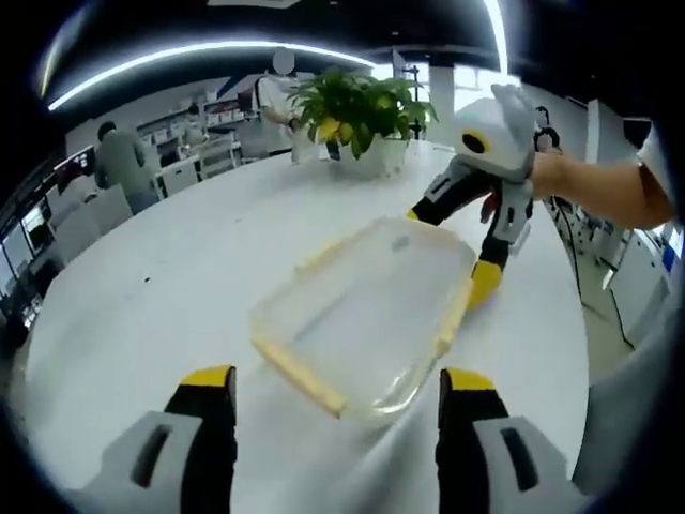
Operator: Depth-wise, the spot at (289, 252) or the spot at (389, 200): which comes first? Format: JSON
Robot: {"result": "spot at (289, 252)"}
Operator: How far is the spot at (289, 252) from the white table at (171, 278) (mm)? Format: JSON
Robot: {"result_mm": 190}
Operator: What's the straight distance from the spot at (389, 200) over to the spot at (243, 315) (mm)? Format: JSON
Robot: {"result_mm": 353}
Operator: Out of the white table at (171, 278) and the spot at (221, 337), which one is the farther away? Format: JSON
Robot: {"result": "white table at (171, 278)"}
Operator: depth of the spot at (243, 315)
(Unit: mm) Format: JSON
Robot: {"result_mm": 220}
